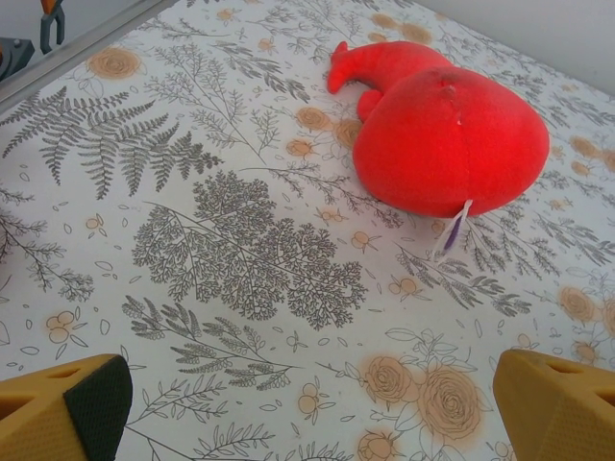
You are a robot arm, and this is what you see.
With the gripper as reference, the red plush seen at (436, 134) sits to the right.
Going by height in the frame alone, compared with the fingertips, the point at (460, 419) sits lower.
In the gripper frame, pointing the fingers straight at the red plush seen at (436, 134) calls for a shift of 0.077 metres right and 0.026 metres up.
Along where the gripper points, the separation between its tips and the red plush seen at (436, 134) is 0.164 metres.
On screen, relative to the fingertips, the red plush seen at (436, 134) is higher.
